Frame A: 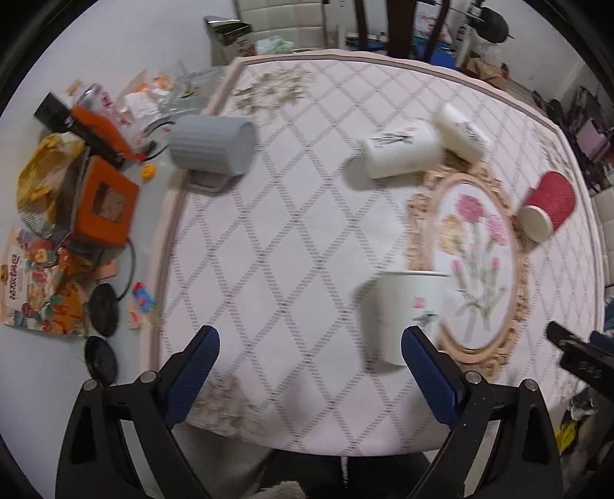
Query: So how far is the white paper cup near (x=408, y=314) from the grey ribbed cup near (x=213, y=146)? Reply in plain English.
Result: Measured point to point, the white paper cup near (x=408, y=314) and the grey ribbed cup near (x=213, y=146) are 272 mm apart.
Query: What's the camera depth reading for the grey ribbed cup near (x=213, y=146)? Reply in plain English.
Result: The camera sees the grey ribbed cup near (x=213, y=146) at a depth of 236 mm.
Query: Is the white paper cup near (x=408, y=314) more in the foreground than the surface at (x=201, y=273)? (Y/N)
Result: Y
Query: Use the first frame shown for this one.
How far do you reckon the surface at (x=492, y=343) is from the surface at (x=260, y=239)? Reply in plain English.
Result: Taking depth into account, the surface at (x=492, y=343) and the surface at (x=260, y=239) are 330 mm apart.
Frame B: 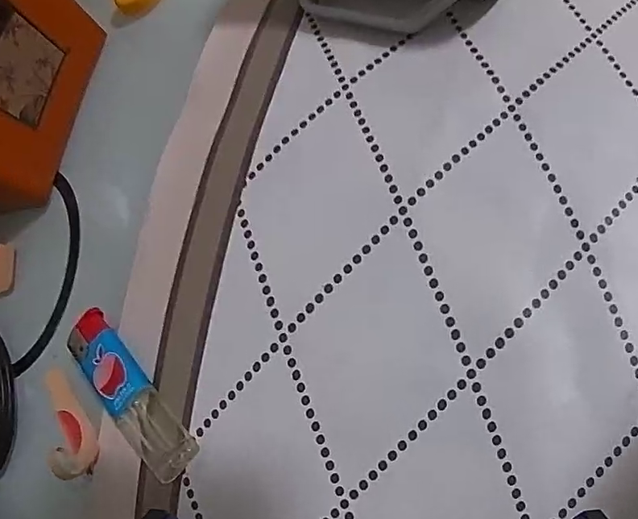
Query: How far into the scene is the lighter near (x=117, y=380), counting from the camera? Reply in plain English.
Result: The estimated depth of the lighter near (x=117, y=380) from the camera is 182 mm.
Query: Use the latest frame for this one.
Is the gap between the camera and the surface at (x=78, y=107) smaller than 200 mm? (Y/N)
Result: N
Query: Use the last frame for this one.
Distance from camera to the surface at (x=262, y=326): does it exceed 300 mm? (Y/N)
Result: N
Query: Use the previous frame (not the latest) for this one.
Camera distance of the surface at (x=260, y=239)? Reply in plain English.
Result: Looking through the camera, the surface at (x=260, y=239) is about 279 mm away.
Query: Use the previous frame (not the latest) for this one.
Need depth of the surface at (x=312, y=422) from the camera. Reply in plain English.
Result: The surface at (x=312, y=422) lies at roughly 226 mm from the camera.
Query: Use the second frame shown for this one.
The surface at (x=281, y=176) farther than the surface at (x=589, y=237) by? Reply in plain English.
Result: The surface at (x=281, y=176) is farther from the camera than the surface at (x=589, y=237) by 36 mm.
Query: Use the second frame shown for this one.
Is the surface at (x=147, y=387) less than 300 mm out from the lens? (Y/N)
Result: Y
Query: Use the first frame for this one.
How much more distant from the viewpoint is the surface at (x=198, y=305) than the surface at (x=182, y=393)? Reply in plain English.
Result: Subtracting the depth of the surface at (x=182, y=393) from that of the surface at (x=198, y=305) gives 200 mm.
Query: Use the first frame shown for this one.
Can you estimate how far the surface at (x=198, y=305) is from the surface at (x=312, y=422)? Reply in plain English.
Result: Taking depth into account, the surface at (x=312, y=422) and the surface at (x=198, y=305) are 198 mm apart.
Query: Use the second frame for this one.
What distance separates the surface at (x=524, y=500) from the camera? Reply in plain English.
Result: The z-distance from the camera to the surface at (x=524, y=500) is 140 mm.
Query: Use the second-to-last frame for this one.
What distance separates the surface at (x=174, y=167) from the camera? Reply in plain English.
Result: The camera sees the surface at (x=174, y=167) at a depth of 327 mm.
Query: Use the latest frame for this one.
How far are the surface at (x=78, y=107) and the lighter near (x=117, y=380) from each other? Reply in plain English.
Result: Going straight from the surface at (x=78, y=107) to the lighter near (x=117, y=380) covers 161 mm.
